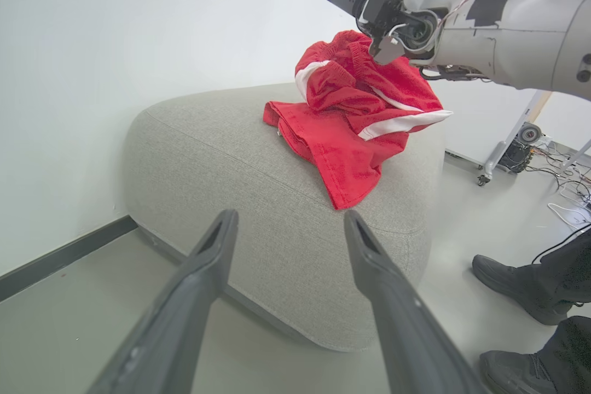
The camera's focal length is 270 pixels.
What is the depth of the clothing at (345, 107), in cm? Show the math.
Physical size ≈ 21.7 cm
Edge pixels: (299, 60), (393, 156)
Apparent size = sqrt((393 - 299)^2 + (156 - 60)^2) = 134 px
Distance from the camera = focal length * physical size / apparent size = 270 * 21.7 / 134 = 43.7 cm
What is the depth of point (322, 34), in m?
1.029
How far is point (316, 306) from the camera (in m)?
0.408
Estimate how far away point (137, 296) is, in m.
0.542
